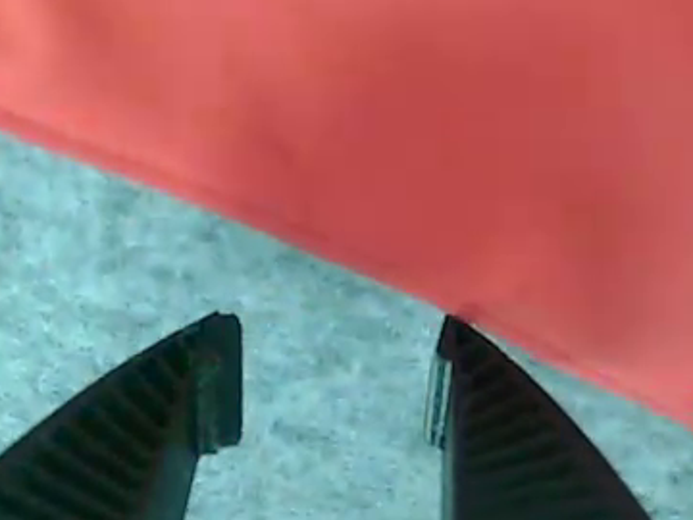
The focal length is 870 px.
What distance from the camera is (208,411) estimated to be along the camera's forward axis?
118mm

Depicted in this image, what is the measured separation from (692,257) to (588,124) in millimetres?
26

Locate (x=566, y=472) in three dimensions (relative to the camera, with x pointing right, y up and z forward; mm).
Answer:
(24, -23, 99)

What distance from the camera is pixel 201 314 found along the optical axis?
0.472ft

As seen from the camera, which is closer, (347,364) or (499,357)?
(499,357)

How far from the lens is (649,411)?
0.151 meters

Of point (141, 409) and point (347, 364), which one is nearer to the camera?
point (141, 409)

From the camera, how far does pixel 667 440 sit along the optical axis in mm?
157

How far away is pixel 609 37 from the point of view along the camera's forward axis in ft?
0.323

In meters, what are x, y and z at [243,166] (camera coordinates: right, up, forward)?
(-0.014, 0.013, 0.116)

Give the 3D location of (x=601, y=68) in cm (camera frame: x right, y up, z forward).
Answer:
(2.9, 2.2, 10.1)

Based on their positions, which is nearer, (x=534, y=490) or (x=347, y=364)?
(x=534, y=490)

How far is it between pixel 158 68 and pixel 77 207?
33mm

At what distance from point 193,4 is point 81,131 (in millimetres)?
28

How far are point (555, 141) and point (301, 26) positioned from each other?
0.035m

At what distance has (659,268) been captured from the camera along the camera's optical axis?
119 millimetres

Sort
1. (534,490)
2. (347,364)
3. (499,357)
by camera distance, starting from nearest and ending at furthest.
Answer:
(534,490), (499,357), (347,364)

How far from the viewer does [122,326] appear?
147 mm

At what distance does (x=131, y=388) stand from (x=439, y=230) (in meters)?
0.046

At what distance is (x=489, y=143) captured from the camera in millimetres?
108

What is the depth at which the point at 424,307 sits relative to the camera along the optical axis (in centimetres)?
13.9

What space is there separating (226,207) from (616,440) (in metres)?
0.083

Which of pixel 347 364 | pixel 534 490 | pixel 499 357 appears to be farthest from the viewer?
pixel 347 364
